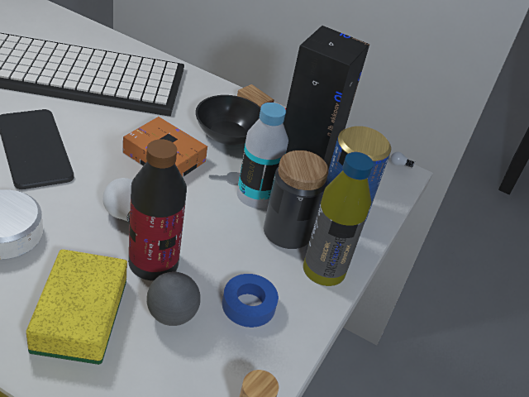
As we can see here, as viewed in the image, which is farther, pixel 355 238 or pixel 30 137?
pixel 30 137

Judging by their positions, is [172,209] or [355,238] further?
[355,238]

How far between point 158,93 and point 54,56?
6.85 inches

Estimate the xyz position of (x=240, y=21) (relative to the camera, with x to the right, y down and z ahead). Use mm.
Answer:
(-50, -378, 1469)

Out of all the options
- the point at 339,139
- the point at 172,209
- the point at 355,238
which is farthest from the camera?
the point at 339,139

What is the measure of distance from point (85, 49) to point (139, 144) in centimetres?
26.0

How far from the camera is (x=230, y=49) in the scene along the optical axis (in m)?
1.524

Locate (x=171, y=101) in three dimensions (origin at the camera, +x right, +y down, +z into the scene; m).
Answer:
(-0.137, -0.143, 1.014)

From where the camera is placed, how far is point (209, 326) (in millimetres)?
744

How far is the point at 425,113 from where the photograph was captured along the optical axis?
1.375 meters

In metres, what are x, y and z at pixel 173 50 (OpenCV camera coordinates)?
(-0.213, -0.346, 1.605)

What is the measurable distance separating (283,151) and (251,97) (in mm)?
220

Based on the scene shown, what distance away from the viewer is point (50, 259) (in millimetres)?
777

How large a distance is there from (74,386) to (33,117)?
1.401ft

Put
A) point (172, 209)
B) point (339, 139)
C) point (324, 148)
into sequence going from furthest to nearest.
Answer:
point (324, 148)
point (339, 139)
point (172, 209)

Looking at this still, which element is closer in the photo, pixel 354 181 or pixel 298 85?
pixel 354 181

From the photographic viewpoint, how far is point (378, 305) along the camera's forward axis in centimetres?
173.2

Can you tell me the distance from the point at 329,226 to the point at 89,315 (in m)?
0.269

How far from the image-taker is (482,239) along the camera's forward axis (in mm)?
2194

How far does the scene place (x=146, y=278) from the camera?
77.5cm

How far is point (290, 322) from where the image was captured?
2.508ft

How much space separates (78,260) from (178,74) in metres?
0.428

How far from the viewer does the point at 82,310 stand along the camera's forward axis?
0.689 metres
